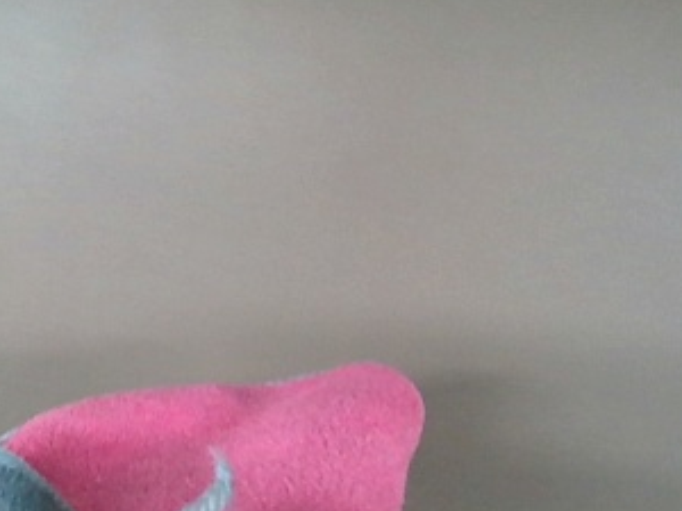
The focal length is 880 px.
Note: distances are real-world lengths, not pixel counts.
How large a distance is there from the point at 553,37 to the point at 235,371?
0.235 meters

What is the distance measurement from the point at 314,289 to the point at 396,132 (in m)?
0.091

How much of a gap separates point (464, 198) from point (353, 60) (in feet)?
0.299

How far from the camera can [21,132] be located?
447 mm

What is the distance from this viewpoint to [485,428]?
475 millimetres

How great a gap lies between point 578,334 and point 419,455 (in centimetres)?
10.3

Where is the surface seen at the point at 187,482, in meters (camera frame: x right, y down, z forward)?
(-0.035, 0.052, 0.197)

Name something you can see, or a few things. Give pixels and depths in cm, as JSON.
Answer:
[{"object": "towel", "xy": [276, 484], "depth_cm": 20.9}]

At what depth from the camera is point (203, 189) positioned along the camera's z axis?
1.497 feet

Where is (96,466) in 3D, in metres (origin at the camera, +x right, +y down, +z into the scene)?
(-0.057, 0.049, 0.197)

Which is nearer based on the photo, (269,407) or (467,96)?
(269,407)

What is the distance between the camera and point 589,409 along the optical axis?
0.478 m

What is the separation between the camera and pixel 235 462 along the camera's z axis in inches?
8.42

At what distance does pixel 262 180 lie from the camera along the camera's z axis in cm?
45.8

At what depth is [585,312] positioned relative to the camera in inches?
18.68

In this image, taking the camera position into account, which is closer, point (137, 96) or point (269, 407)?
point (269, 407)

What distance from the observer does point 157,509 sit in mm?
187

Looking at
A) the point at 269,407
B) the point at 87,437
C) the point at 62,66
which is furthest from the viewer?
the point at 62,66
